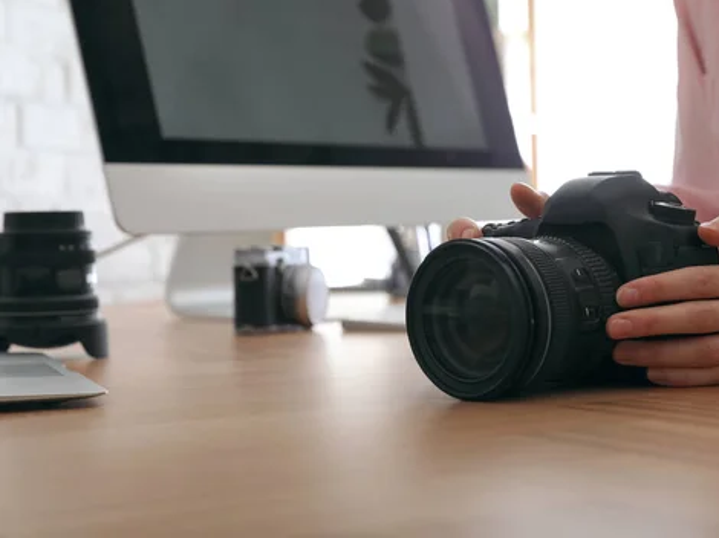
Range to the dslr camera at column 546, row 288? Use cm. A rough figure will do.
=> Around 82 centimetres
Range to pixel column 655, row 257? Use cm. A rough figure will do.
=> Around 87 centimetres
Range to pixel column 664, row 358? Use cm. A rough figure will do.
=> Around 87 centimetres
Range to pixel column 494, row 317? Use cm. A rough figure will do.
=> Around 84 centimetres
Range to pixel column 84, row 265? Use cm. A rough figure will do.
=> Around 108 centimetres
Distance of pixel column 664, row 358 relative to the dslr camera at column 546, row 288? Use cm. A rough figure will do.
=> Around 9 centimetres
